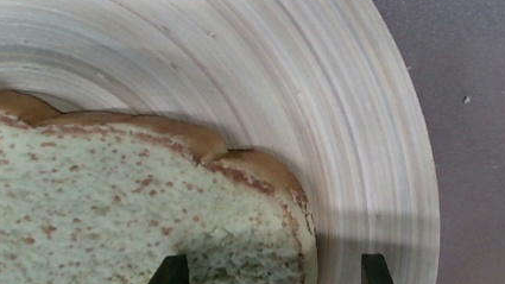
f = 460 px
### If the bread near column 76, row 201 were pushed directly toward the centre of the photo, which way would it move in the image, left or right?
A) right B) left
A

### Does dragging the plate near column 159, row 0 leftward take it away from the middle of the image?
A) no B) yes
B

### In a selfie-style mirrored version of this photo, is the plate near column 159, row 0 on the left side?
A) yes B) no
B

### Which side of the gripper, right or left, faces toward the bread near column 76, row 201 in the camera image?
A) right B) left
B

